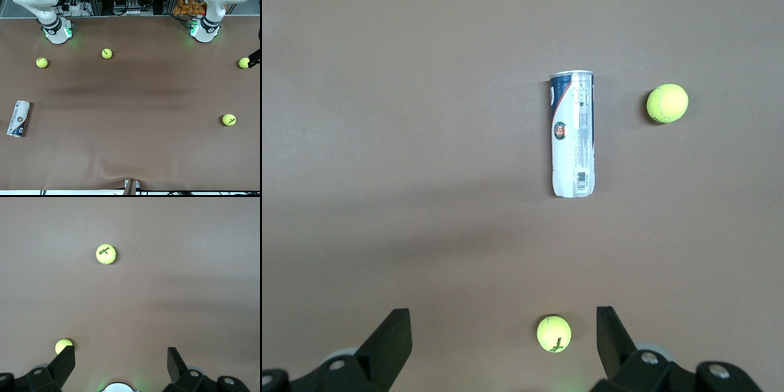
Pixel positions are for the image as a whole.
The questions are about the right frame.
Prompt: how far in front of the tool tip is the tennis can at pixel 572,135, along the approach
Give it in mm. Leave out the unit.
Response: 382

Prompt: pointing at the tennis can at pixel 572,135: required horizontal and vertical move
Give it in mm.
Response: right: 94, up: 120

